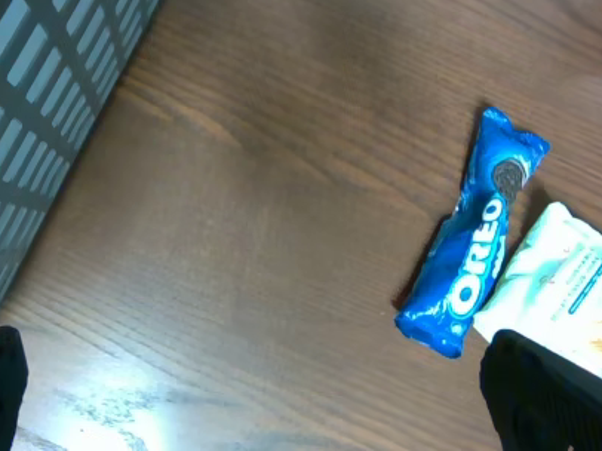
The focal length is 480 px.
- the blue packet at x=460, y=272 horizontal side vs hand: right
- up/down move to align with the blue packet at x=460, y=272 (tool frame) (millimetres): down by 134
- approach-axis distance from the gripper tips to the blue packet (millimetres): 210
